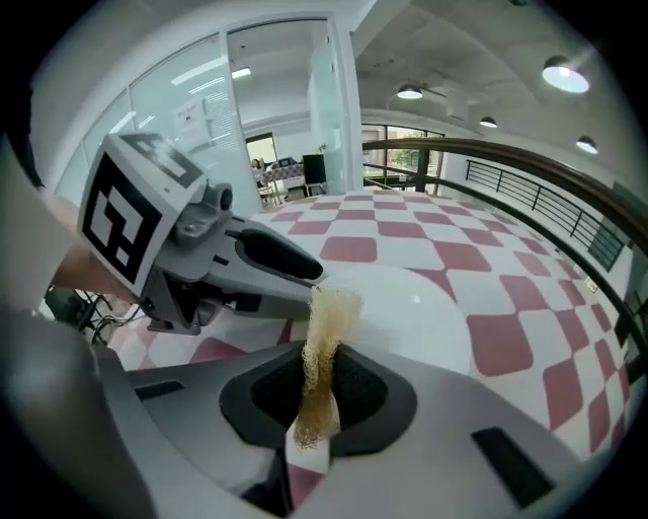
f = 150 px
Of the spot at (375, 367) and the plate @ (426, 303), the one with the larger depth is the plate @ (426, 303).
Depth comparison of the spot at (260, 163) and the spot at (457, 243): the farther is the spot at (260, 163).
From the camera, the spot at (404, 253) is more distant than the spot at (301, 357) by 12 centimeters.
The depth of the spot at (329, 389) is 9 centimeters.
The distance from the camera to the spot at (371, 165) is 129 centimeters.
